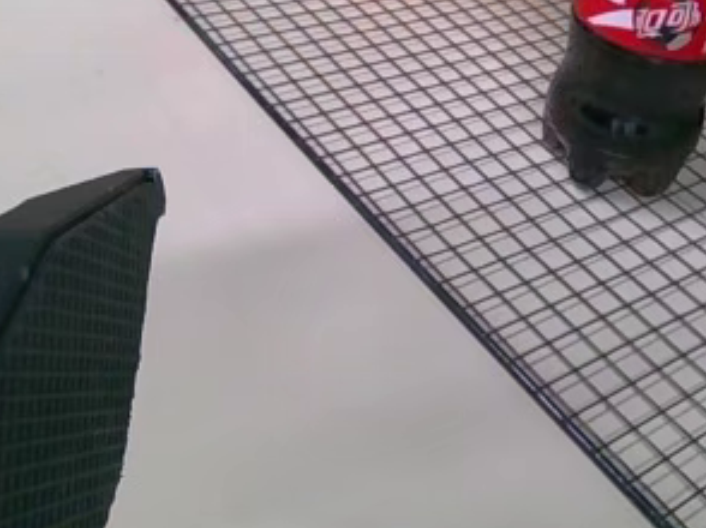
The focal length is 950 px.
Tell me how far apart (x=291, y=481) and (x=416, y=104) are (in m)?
0.196

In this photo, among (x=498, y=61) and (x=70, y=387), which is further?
(x=498, y=61)

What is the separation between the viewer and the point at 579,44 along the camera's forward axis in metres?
0.364

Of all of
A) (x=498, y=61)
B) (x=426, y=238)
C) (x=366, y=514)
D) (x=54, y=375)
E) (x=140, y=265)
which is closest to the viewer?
(x=54, y=375)

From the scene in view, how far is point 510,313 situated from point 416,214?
2.16 inches

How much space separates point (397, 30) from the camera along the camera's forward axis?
452 millimetres

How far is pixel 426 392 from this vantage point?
0.934ft

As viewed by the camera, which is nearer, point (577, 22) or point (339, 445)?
point (339, 445)

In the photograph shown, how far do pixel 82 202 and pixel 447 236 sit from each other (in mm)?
259

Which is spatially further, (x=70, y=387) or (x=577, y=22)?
(x=577, y=22)

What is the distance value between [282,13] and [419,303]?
7.89 inches

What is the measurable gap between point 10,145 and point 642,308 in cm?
23.4

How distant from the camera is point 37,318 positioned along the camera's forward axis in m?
0.073

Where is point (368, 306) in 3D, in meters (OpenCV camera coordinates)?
(0.005, 0.013, 0.309)

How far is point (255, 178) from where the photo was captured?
352mm

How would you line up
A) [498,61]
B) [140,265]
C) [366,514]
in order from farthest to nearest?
[498,61], [366,514], [140,265]

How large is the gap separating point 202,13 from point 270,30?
0.033m

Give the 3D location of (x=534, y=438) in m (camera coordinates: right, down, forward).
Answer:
(0.052, 0.049, 0.277)

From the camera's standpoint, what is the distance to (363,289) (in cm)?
31.5

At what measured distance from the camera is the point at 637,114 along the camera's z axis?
1.178 feet

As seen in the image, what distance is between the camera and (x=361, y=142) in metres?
0.377

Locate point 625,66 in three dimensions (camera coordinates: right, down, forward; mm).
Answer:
(105, -76, 352)

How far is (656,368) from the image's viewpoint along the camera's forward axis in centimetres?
30.2
